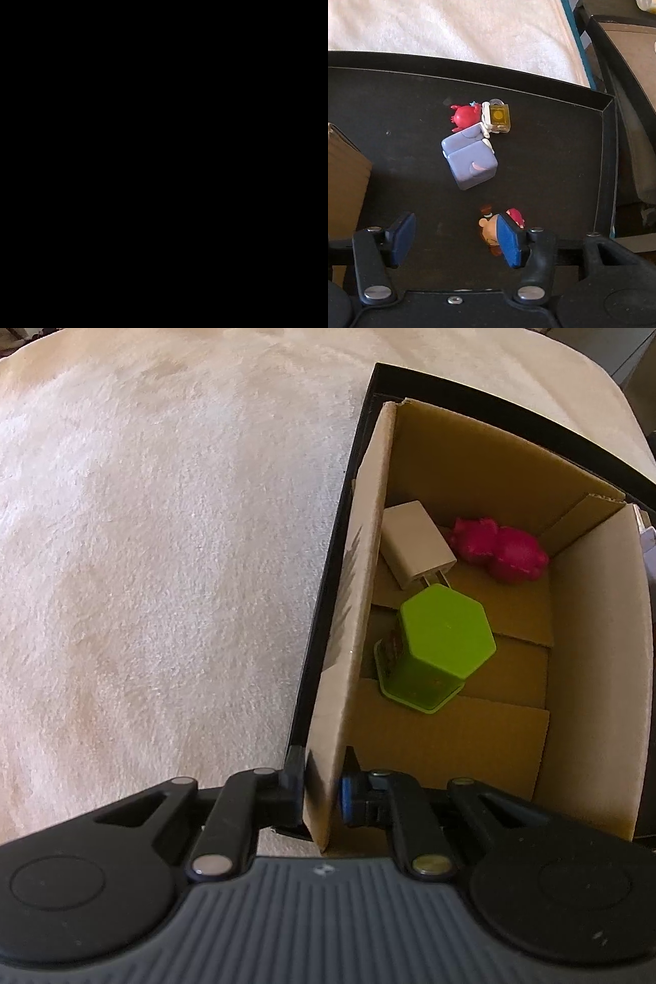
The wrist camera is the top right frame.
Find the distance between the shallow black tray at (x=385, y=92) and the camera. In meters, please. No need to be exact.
About 0.29 m.
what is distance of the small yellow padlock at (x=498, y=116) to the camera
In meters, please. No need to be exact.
Roughly 0.26 m from the viewpoint.
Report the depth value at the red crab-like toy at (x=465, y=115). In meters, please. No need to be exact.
Roughly 0.26 m.
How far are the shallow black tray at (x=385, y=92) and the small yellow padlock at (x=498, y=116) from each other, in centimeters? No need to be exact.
They're about 15 cm apart.
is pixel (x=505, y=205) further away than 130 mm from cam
yes
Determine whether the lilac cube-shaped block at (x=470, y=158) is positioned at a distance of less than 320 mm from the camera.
yes
